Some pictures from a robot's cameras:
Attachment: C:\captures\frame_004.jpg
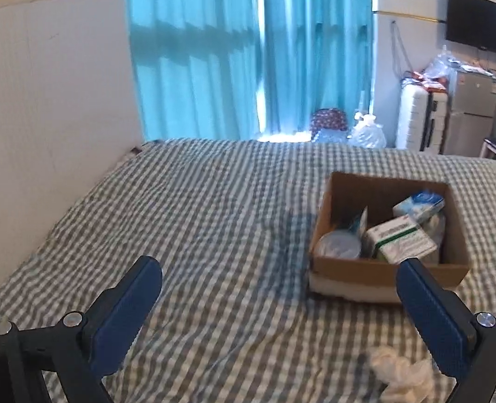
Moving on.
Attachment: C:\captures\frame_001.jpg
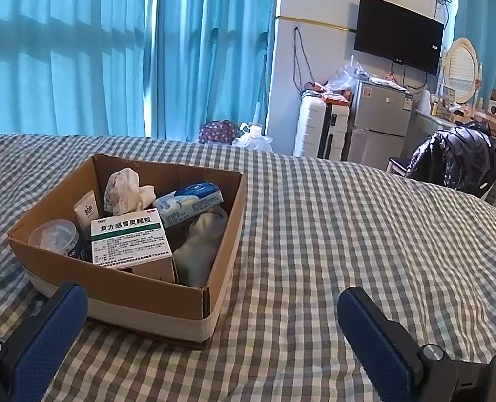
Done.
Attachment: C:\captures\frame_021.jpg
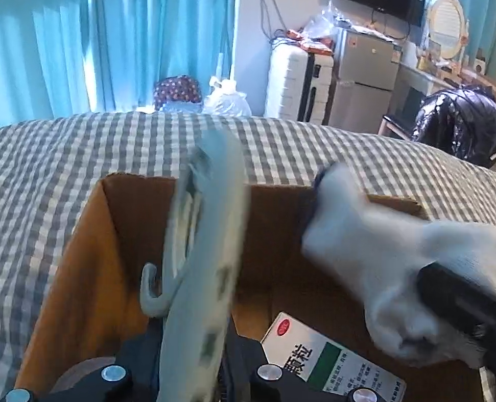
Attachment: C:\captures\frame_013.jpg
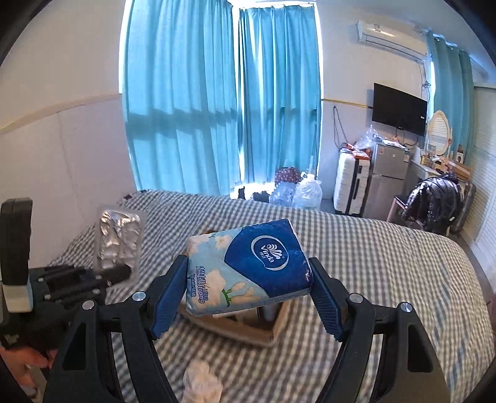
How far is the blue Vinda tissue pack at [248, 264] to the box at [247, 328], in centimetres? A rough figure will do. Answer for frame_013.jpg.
About 20 centimeters.
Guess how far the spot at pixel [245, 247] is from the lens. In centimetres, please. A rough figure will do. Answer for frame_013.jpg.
The depth is 11 centimeters.
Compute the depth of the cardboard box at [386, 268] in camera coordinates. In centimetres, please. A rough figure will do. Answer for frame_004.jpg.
It's about 31 centimeters away.
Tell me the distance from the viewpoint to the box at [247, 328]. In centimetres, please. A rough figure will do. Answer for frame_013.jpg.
About 24 centimeters from the camera.
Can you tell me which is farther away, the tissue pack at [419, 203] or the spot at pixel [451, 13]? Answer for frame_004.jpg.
It's the spot at pixel [451, 13].
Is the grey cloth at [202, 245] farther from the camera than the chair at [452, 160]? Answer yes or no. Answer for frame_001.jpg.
no
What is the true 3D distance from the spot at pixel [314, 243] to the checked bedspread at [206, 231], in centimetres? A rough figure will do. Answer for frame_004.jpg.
They're about 23 centimeters apart.
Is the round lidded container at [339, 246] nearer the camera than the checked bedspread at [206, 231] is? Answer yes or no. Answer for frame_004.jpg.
yes
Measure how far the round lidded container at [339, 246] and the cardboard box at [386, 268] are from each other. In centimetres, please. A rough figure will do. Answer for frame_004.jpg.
About 8 centimeters, straight-line.
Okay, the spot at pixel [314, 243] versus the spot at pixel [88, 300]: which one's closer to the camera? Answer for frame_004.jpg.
The spot at pixel [314, 243] is nearer the lens.
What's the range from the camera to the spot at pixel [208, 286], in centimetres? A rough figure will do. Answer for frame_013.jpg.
I'd estimate 10 centimeters.
